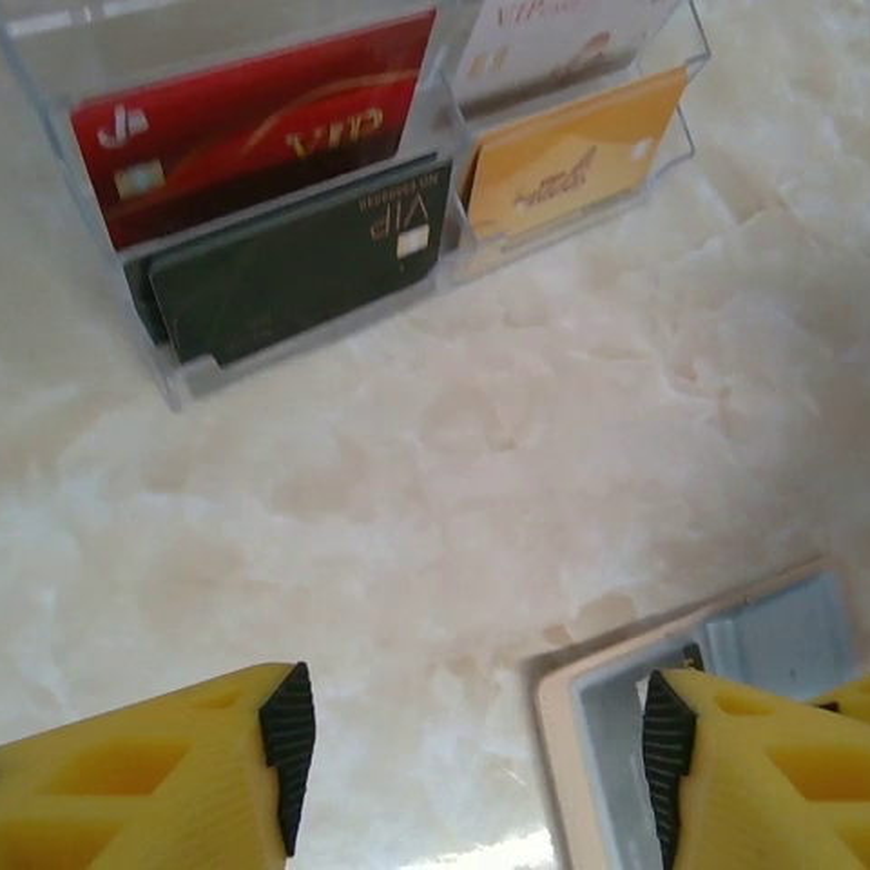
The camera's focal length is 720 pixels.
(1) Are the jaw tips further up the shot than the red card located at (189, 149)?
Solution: No.
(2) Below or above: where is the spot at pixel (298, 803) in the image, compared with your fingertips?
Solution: In the image, the spot at pixel (298, 803) is below the fingertips.
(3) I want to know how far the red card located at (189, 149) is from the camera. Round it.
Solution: Looks like 16 cm.
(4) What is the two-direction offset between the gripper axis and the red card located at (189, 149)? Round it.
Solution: Translate 7 cm to the left and 6 cm up.
